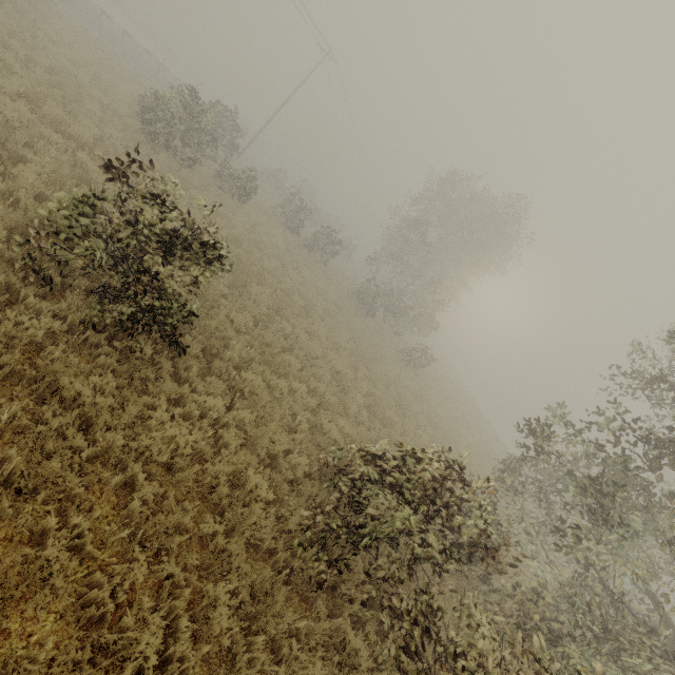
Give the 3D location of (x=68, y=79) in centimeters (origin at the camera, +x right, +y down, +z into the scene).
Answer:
(-894, -855, 1120)

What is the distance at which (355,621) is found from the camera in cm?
580

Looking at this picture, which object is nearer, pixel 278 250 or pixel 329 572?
pixel 329 572

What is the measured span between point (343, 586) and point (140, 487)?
3.72m

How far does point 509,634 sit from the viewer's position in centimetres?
438

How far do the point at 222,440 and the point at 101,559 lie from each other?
2.56 meters

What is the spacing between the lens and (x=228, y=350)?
811 centimetres

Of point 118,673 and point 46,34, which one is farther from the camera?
point 46,34

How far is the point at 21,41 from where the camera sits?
1115 cm

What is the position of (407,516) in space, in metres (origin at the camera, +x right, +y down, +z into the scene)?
(1.07, 2.72, 5.14)

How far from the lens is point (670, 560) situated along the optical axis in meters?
9.97

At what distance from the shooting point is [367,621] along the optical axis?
569 centimetres

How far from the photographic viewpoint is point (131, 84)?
19406 mm

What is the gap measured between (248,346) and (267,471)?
399cm

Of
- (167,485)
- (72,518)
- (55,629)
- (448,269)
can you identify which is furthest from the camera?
(448,269)

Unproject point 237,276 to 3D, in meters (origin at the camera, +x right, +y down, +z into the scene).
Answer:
(-3.33, -2.02, 11.27)

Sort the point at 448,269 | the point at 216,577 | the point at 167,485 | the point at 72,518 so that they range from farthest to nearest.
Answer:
the point at 448,269 > the point at 167,485 > the point at 216,577 > the point at 72,518

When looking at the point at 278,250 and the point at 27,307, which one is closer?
the point at 27,307

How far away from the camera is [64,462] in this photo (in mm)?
3861

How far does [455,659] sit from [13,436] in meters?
5.81

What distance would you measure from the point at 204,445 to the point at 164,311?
229 cm

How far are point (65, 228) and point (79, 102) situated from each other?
410 inches
